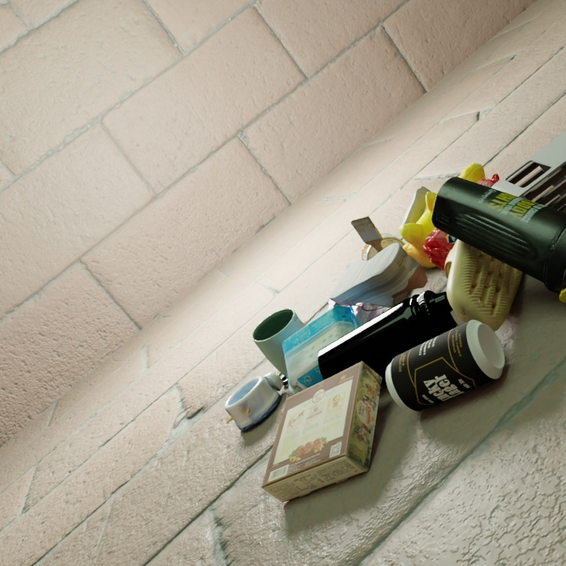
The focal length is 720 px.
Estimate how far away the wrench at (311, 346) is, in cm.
134.0
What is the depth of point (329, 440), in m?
0.886
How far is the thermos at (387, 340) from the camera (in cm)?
97.1
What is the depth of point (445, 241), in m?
1.126
